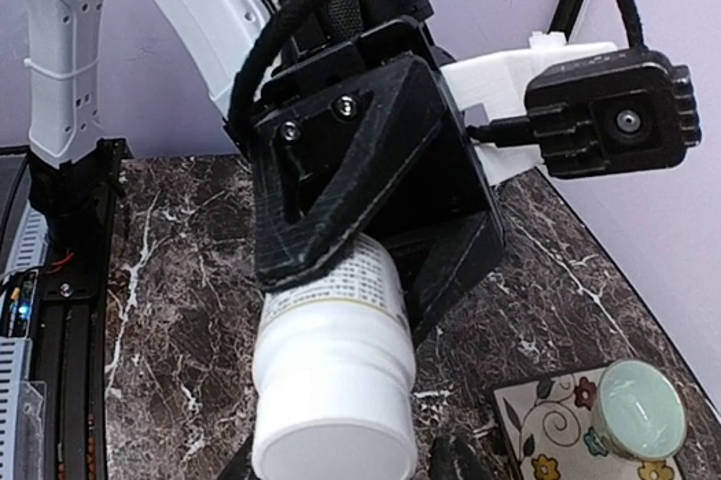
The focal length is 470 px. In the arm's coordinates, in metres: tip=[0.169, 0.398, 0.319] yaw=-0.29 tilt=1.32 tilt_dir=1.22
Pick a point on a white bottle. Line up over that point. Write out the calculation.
White bottle: pixel (333, 364)
Going straight down, the gripper lands at: (354, 456)
Gap right in the picture ≈ -0.010 m
Gap up in the picture ≈ 0.005 m
Picture right, in the arm's axes = (cos(yaw), sin(yaw)) = (cos(-0.29), sin(-0.29)) = (0.958, -0.286)
Picture up, in the arm's axes = (-sin(yaw), cos(yaw)) = (0.286, 0.958)
Move = gap right × picture right + gap up × picture up = -0.010 × (0.958, -0.286) + 0.005 × (0.286, 0.958) = (-0.008, 0.008) m
New position = tip + move = (0.169, 0.398) + (-0.008, 0.008) = (0.161, 0.406) m
Distance to move = √((-0.008)² + 0.008²) = 0.011 m
Lined up before the move (within 0.02 m)? 0.011 < 0.02, so yes
